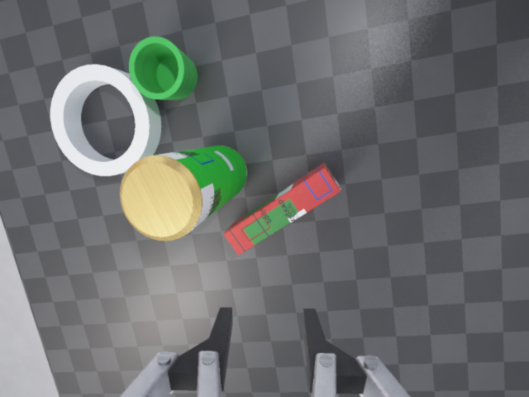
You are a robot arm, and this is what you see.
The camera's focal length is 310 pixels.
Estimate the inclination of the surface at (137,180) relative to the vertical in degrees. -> Approximately 90°
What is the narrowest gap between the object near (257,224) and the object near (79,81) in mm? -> Approximately 108 mm
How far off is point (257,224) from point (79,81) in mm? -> Approximately 214 mm
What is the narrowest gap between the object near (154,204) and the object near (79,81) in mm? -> Approximately 45 mm
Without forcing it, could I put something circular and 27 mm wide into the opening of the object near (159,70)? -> Yes
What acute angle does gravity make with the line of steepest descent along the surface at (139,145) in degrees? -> Approximately 90°
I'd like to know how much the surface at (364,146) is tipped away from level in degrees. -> Approximately 0°
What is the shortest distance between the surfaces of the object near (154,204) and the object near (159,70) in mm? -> Approximately 50 mm
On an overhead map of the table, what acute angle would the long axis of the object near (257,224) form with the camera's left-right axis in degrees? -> Approximately 35°
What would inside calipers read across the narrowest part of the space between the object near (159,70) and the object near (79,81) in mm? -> Approximately 7 mm
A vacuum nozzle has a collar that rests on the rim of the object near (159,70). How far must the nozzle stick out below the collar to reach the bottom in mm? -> Approximately 34 mm
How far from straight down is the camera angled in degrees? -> Approximately 15°
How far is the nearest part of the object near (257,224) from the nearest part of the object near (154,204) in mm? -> Approximately 22 mm
